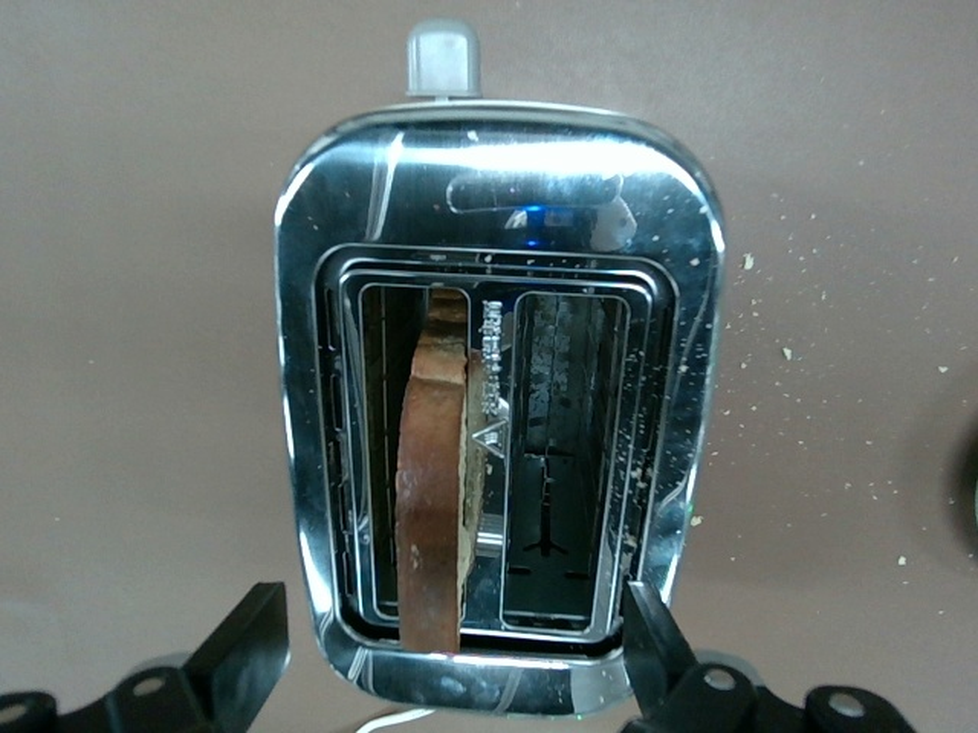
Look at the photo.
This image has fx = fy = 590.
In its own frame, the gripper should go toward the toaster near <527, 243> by two centimetres to the right and ten centimetres up.
